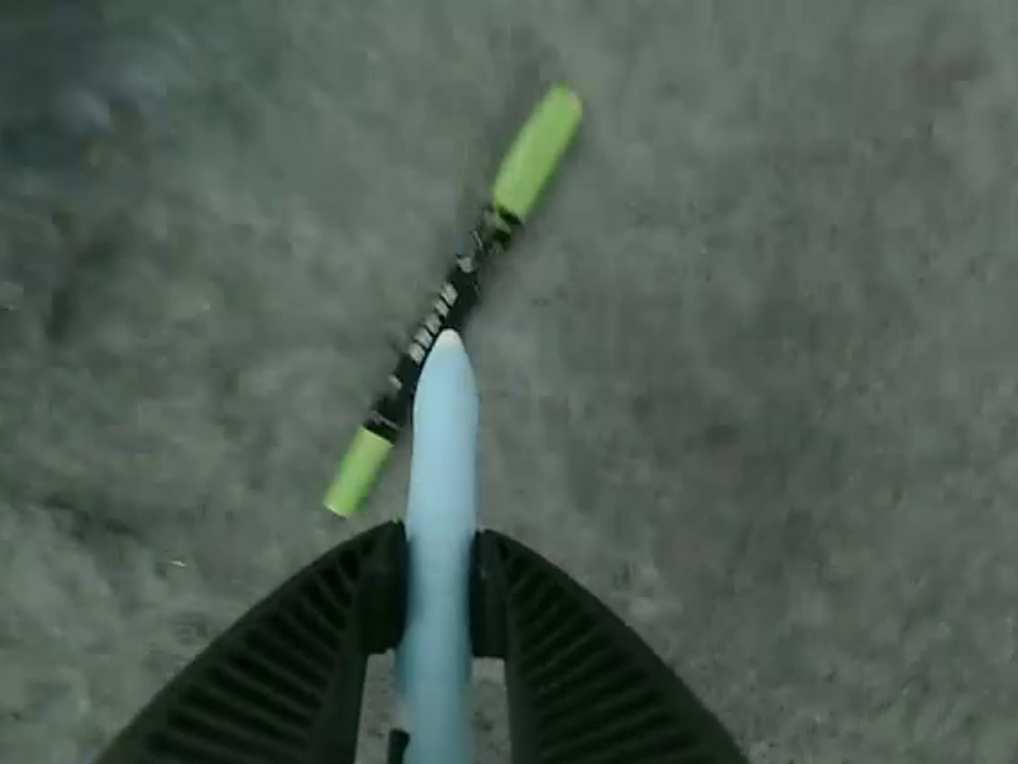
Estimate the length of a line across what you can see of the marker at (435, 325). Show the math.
Physical span ≈ 14.1 cm
Opposite edges: (329, 510), (571, 90)
Span in the image = sqrt((571 - 329)^2 + (510 - 90)^2) = 485 px
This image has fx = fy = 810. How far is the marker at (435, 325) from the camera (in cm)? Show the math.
Depth = focal length * physical span / span in the image = 810 * 14.1 / 485 = 23.5 cm
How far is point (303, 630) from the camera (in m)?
0.106
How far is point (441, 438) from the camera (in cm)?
14.3
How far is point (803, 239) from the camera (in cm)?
25.9
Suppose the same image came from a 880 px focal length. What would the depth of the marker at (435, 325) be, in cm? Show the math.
Depth = focal length * physical span / span in the image = 880 * 14.1 / 485 = 25.6 cm
